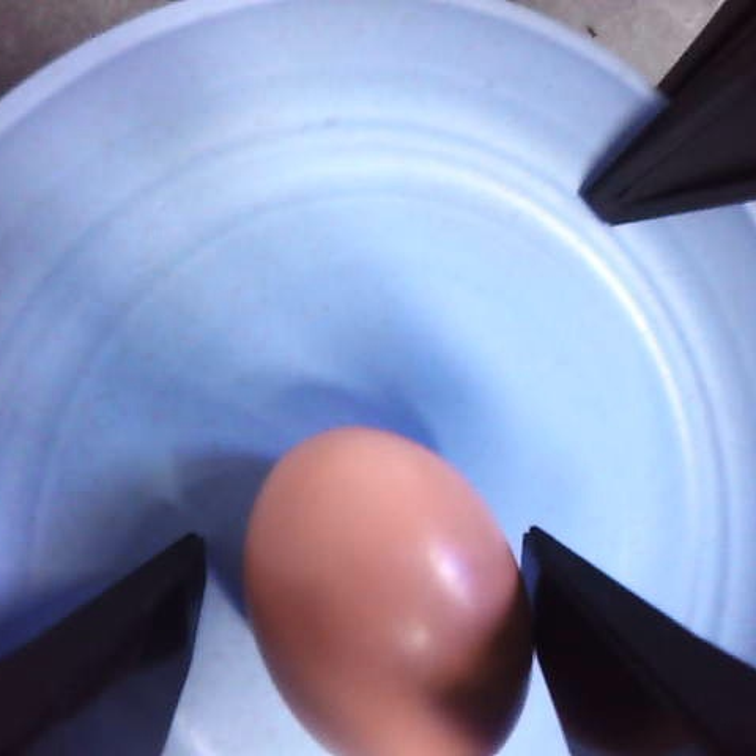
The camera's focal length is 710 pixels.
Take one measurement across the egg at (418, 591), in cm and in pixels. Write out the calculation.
Physical span ≈ 4.4 cm
Edge pixels: (246, 591), (523, 591)
Span in the image = 523 − 246 = 277 px
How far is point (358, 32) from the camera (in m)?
0.13
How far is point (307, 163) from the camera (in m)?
0.14
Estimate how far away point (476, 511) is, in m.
0.12
